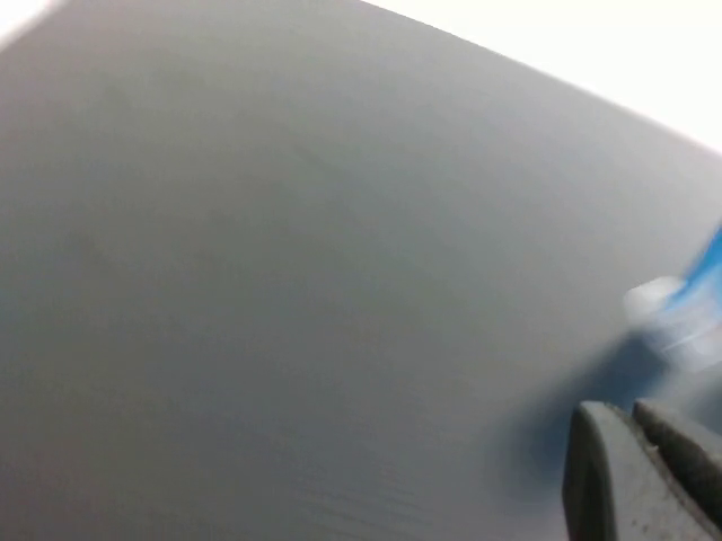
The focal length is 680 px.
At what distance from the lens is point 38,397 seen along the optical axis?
165 millimetres

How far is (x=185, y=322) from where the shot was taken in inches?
8.02

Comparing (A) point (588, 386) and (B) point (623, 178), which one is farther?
(B) point (623, 178)

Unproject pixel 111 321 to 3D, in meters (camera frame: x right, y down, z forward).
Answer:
(-0.070, 0.012, 0.192)

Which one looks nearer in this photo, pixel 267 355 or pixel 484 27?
pixel 267 355

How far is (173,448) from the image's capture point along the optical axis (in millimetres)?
170

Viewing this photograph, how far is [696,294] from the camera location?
1.069 ft

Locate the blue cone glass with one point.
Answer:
[688, 304]

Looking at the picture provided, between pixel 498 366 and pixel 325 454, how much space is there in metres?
0.09

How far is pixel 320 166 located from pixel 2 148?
130 millimetres

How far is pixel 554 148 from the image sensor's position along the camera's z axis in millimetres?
464

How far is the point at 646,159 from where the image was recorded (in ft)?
1.75

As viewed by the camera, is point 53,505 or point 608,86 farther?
point 608,86

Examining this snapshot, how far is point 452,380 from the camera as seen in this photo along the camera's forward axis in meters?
0.24

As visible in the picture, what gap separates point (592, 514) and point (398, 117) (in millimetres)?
318

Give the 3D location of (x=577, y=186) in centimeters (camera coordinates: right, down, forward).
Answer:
(13.2, -5.7, 42.8)

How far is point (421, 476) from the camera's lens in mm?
200

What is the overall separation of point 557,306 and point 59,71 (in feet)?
0.77
